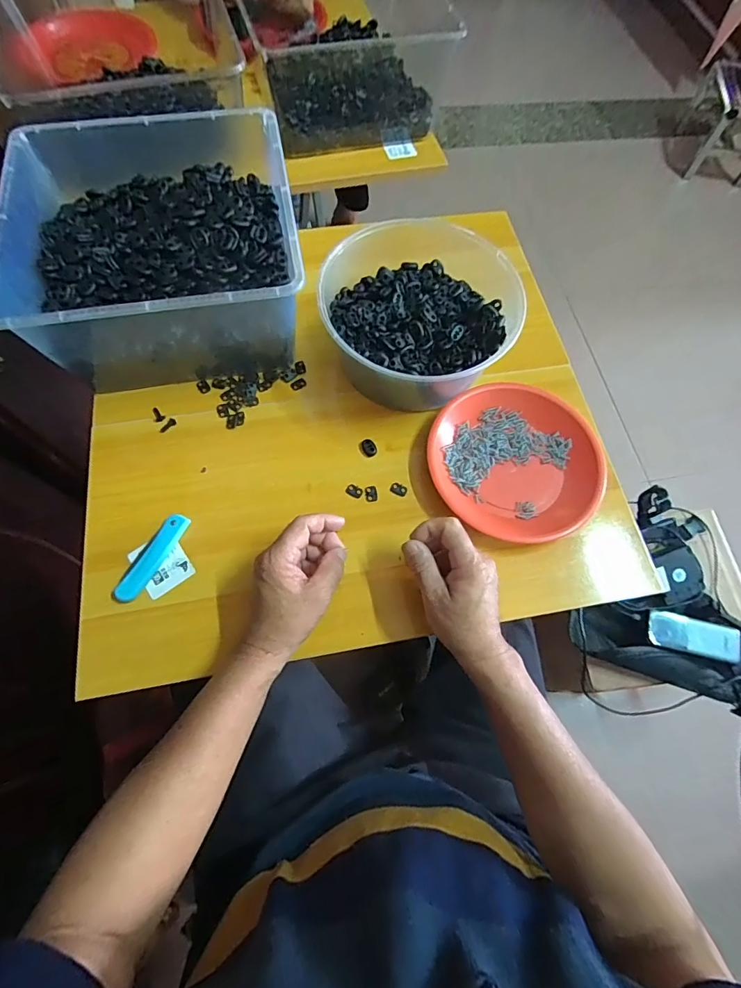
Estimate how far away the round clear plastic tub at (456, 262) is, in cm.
54.0
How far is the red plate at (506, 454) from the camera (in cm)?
51.4
